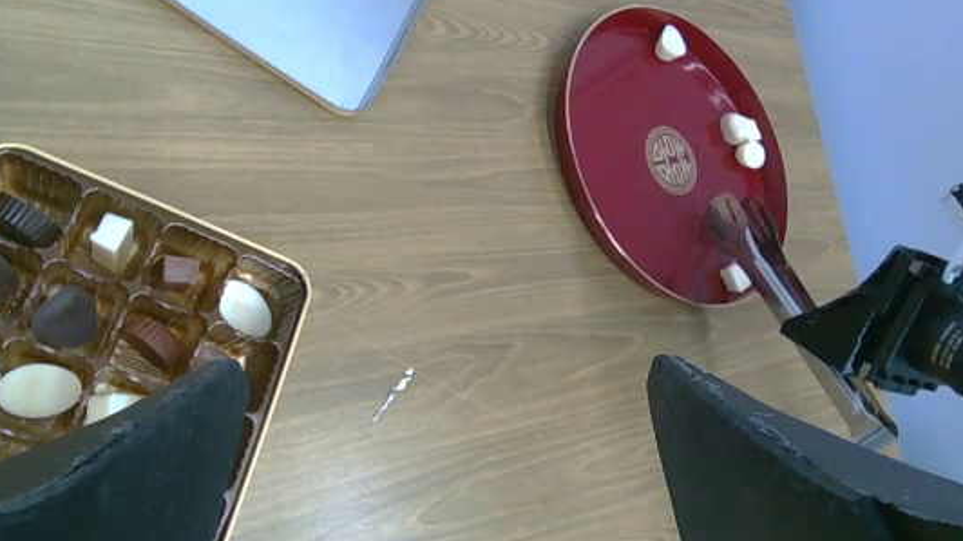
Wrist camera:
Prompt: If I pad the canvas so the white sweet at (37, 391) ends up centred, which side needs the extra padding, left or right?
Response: left

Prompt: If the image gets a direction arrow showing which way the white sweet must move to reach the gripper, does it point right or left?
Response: right

